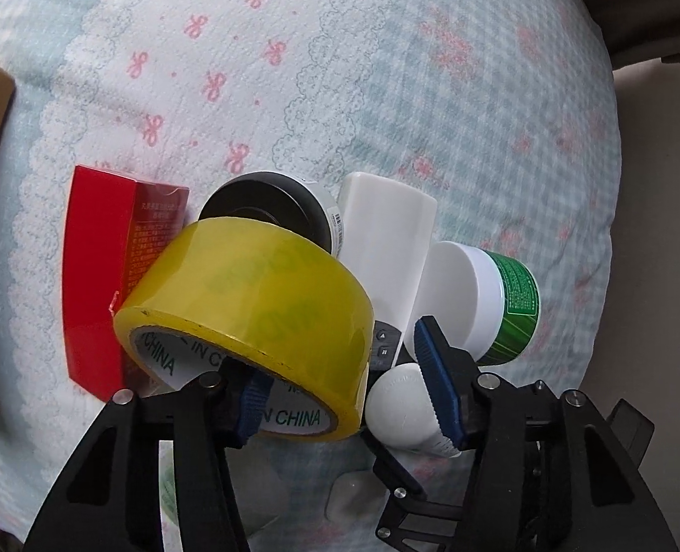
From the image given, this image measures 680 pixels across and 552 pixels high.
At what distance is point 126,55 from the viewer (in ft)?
0.329

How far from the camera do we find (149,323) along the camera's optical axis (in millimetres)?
72

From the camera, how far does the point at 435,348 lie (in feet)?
0.328

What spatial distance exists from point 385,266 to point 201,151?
110 millimetres

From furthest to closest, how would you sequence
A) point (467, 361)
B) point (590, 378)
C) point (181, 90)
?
point (590, 378), point (181, 90), point (467, 361)

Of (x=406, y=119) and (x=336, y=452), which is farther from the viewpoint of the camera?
(x=336, y=452)

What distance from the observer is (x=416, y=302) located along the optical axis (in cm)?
17.2

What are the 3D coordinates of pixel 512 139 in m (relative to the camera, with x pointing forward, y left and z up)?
(0.196, -0.135, 0.103)

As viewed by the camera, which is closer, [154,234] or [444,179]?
[154,234]

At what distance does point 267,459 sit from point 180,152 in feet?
0.625

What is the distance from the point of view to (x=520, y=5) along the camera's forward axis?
18.1 cm

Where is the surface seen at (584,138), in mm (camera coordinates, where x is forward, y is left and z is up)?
(241, -277, 147)

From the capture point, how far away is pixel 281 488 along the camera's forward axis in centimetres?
18.2

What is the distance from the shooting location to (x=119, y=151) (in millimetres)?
116

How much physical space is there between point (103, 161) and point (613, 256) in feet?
2.352

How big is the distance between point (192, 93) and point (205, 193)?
52 millimetres

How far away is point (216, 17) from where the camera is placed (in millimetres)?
112

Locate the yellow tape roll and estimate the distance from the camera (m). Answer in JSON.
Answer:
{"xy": [250, 298], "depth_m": 0.077}
